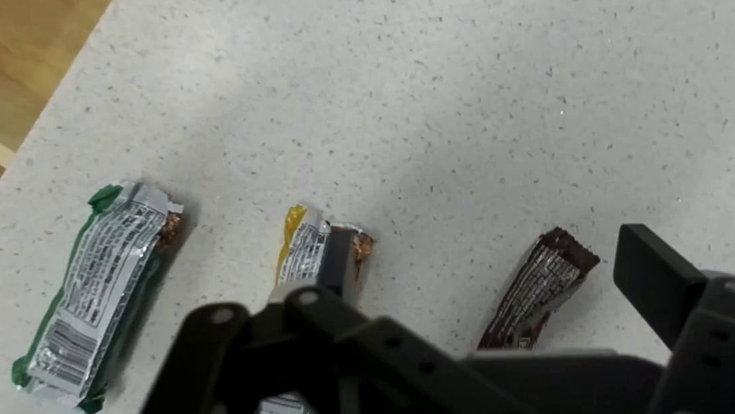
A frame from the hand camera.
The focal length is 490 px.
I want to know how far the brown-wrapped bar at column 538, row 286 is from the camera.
24.8cm.

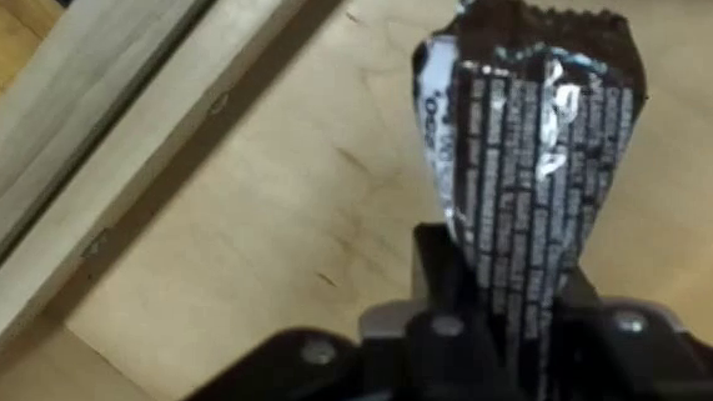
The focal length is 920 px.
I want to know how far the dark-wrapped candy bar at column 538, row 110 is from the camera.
13.1cm.

